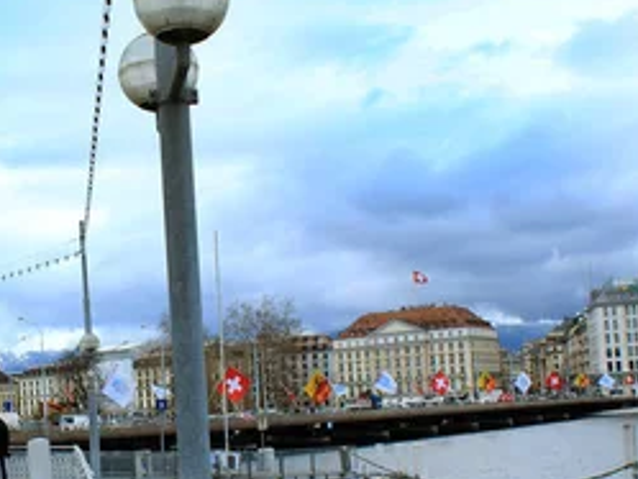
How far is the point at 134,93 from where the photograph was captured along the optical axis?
22.0ft

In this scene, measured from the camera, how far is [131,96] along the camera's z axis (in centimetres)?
671

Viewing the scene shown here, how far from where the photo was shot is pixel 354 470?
3518 centimetres

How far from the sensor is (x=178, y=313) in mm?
5937

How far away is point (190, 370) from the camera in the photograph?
5.89 metres

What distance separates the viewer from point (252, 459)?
34.4m

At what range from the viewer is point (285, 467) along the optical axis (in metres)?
35.9

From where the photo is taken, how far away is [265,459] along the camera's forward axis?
3389 cm
